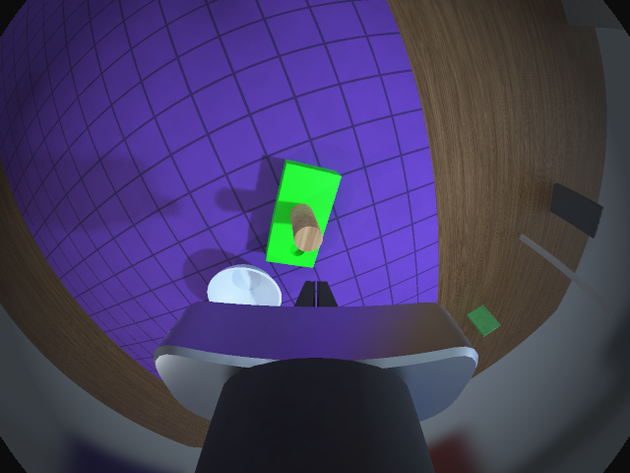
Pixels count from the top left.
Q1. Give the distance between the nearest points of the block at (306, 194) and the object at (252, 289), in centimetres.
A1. 1.1cm.

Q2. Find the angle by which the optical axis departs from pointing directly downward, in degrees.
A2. 29°.

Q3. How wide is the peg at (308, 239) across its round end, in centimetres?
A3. 2.5cm.

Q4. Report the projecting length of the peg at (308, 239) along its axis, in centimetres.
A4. 5.6cm.

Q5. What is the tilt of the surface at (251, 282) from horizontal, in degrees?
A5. 0°.

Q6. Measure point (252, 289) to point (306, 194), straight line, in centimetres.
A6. 16.1cm.

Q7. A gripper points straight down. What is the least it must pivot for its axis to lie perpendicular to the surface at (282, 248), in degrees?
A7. 0°.

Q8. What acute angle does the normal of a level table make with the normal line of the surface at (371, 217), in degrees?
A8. 0°.

